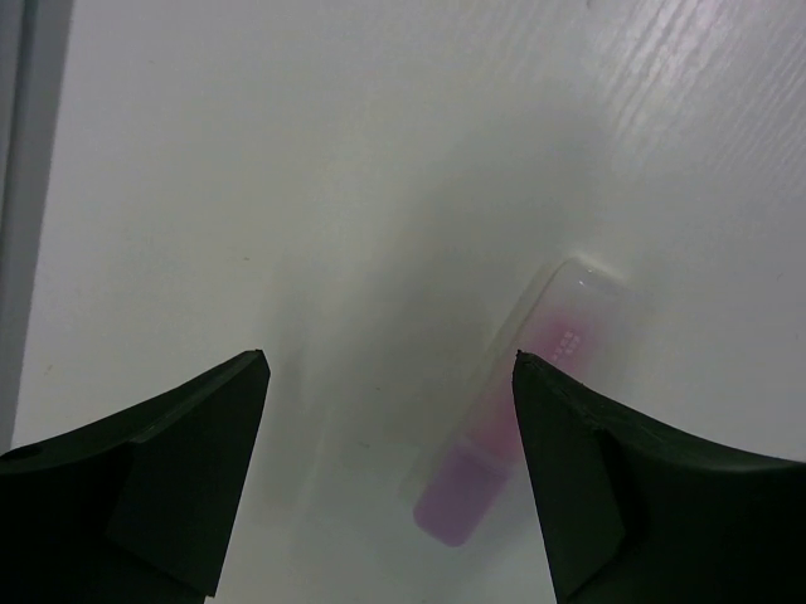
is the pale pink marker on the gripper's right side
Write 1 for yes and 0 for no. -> 1
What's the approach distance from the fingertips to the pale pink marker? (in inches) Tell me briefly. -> That'd be 0.7 in.
